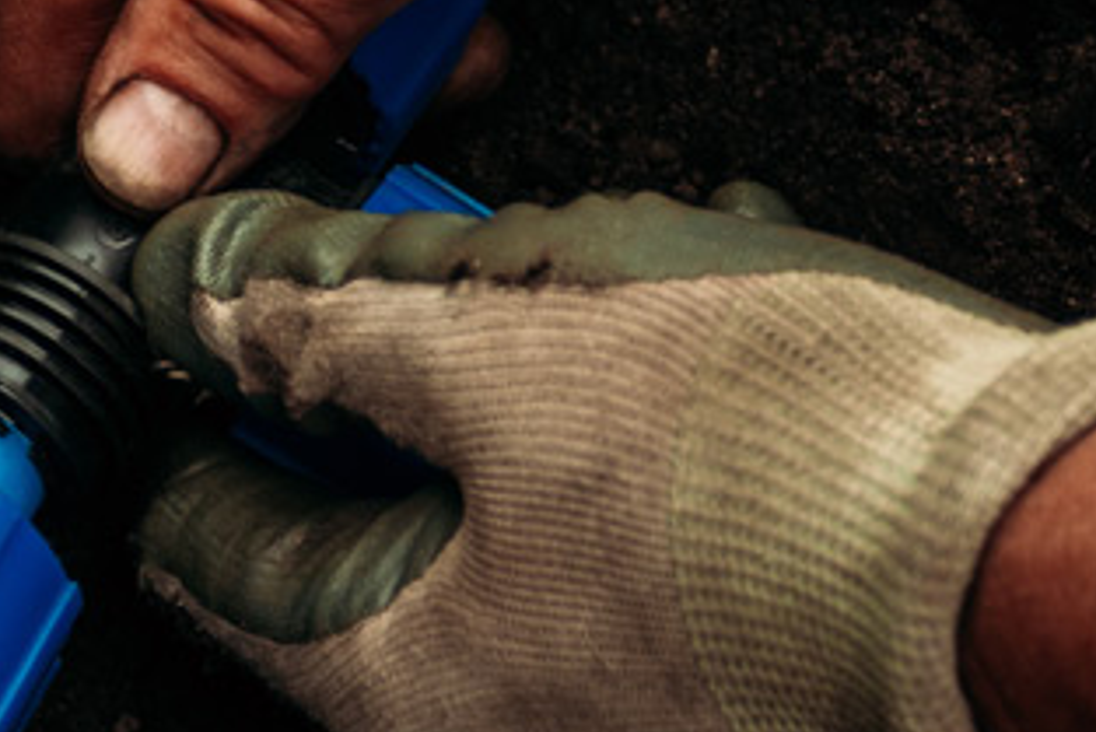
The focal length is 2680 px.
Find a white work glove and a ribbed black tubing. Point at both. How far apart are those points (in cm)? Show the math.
White work glove: pixel (632, 516), depth ≈ 32.4 cm
Ribbed black tubing: pixel (40, 334), depth ≈ 36.6 cm
Difference across the image ≈ 8.2 cm
Depth difference = 36.6 − 32.4 = 4.2 cm
Straight-line distance = √(difference across the image² + depth difference²) = √(8.2² + 4.2²) = 9.2 cm
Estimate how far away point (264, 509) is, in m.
0.384
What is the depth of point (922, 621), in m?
0.294
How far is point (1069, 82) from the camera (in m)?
0.394
